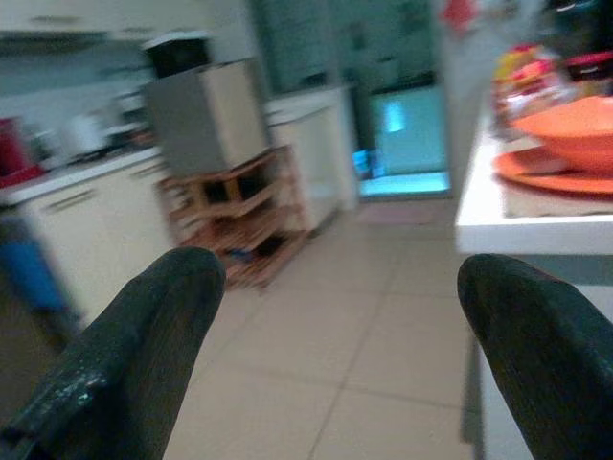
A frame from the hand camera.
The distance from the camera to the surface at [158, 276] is eight centimetres.
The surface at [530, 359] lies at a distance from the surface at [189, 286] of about seven centimetres.
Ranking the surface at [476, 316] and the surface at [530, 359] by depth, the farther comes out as the surface at [476, 316].
